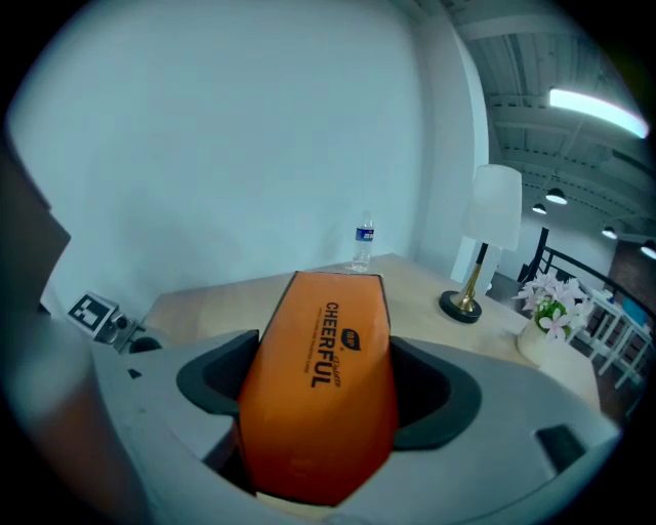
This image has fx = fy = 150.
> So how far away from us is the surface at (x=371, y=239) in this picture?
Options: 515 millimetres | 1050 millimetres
515 millimetres
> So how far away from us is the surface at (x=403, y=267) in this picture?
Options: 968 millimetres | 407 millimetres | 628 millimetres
628 millimetres
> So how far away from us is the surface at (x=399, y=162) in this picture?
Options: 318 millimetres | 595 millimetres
595 millimetres
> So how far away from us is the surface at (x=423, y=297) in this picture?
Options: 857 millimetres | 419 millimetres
419 millimetres
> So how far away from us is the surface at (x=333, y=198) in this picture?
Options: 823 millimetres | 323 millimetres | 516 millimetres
516 millimetres
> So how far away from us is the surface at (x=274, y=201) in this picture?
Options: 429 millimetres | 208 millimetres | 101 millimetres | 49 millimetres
429 millimetres
